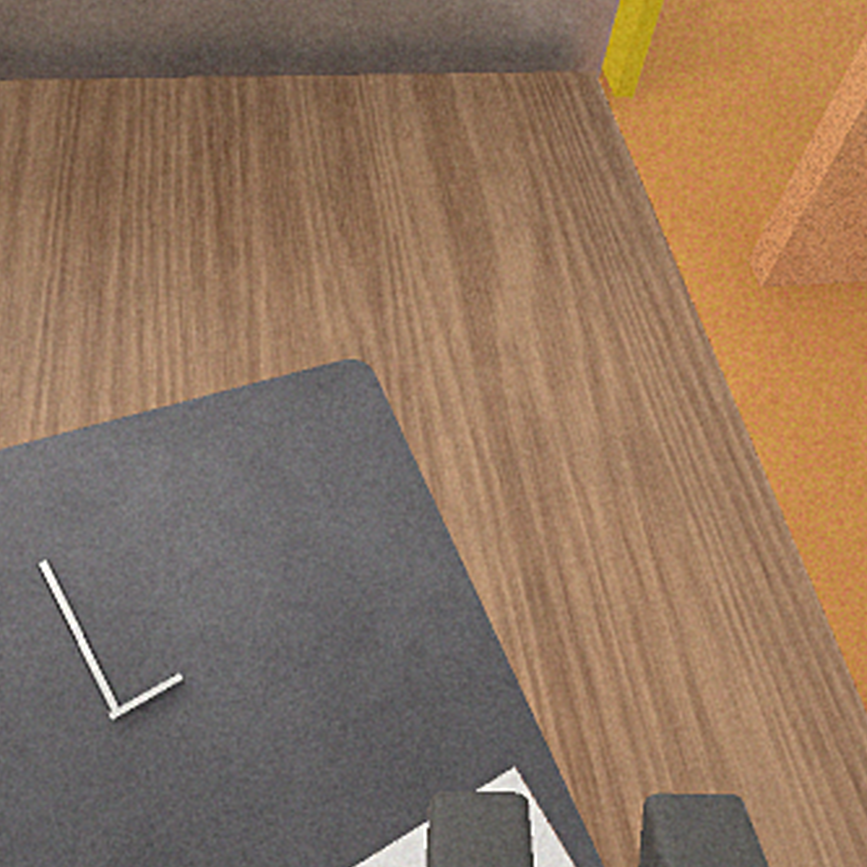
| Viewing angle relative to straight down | 34° |
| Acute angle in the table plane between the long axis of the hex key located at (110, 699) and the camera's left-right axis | 56° |
